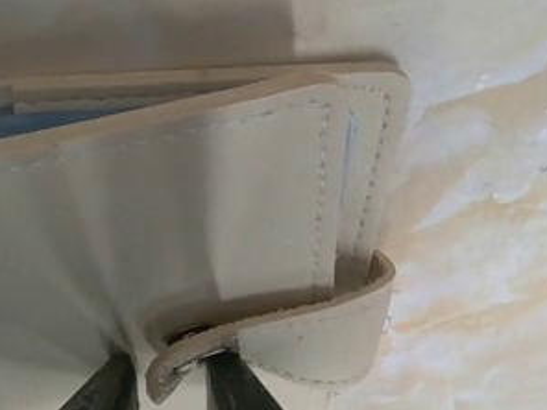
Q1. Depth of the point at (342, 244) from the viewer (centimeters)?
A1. It's about 13.9cm away.

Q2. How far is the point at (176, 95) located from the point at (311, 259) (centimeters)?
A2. They're about 3.7cm apart.

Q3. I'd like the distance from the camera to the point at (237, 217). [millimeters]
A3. Estimated at 120mm.

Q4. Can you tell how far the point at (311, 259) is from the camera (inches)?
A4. Maybe 5.3in.

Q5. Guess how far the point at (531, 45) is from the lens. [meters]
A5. The point at (531, 45) sits about 0.125m away.

